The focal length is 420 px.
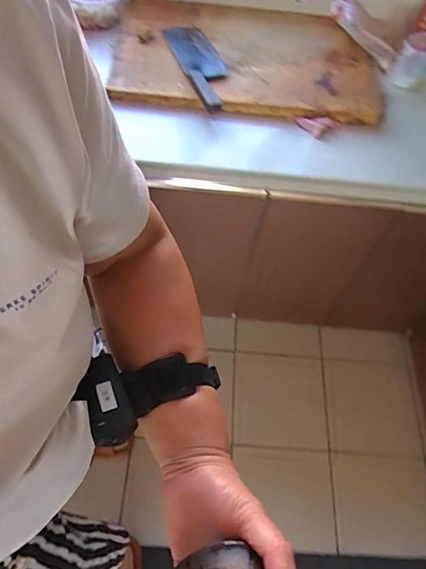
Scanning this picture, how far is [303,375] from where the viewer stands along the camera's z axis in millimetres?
1397

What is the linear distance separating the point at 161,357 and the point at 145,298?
2.06 inches

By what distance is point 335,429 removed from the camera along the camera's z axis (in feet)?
4.305

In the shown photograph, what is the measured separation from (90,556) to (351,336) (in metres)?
1.021

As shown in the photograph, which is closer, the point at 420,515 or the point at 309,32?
the point at 309,32

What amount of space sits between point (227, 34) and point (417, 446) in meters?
1.283

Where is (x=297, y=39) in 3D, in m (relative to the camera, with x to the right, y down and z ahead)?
(0.206, -0.600, 1.024)

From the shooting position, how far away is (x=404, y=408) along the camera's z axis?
1355mm

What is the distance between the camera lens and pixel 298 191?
2.794 ft

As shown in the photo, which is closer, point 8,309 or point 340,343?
point 8,309

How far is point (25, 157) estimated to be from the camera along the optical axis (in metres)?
0.202

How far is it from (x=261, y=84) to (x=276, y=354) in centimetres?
86.6

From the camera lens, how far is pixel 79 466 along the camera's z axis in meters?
0.424

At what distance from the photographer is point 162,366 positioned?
34.4 cm

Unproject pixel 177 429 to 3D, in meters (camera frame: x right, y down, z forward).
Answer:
(-0.029, 0.116, 0.336)

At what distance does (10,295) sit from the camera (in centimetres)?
21.9

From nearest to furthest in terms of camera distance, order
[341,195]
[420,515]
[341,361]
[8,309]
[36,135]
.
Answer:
[36,135] < [8,309] < [341,195] < [420,515] < [341,361]

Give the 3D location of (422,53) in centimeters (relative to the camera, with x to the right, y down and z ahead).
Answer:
(45.3, -50.1, 90.6)

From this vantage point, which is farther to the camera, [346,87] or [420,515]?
[420,515]

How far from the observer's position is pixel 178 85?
870 millimetres

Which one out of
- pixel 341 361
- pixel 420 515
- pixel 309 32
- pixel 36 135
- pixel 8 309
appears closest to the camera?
pixel 36 135

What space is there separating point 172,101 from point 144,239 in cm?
58.7

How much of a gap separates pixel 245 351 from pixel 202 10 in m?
1.005
